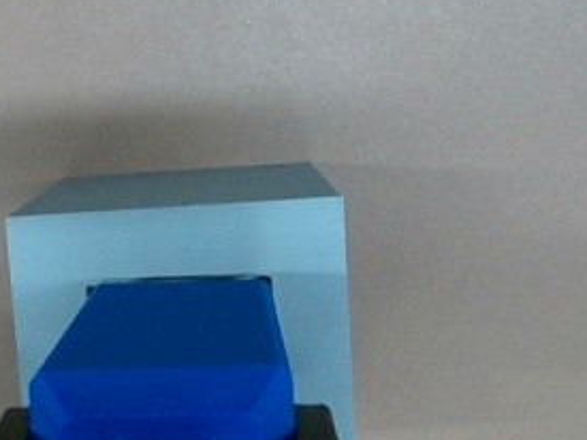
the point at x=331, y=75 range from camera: 291 millimetres.
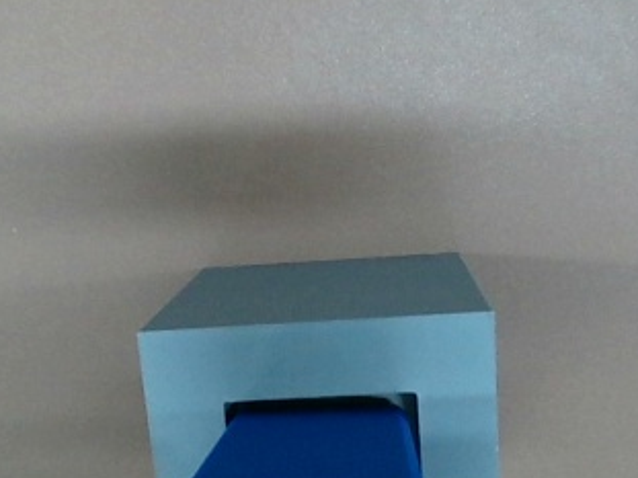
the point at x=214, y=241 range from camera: 276 millimetres.
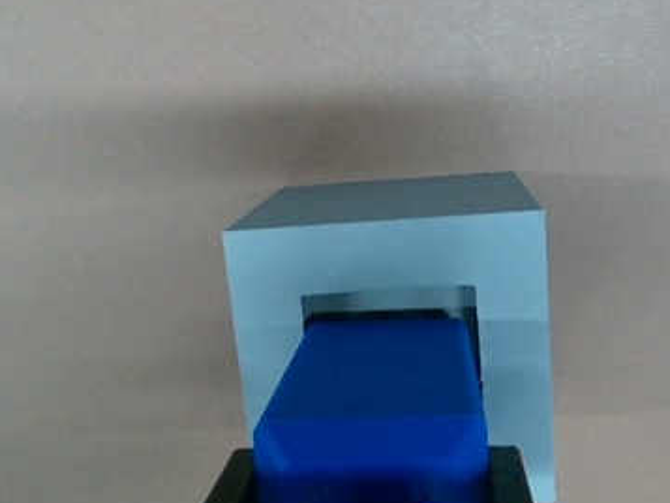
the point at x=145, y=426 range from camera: 315 millimetres.
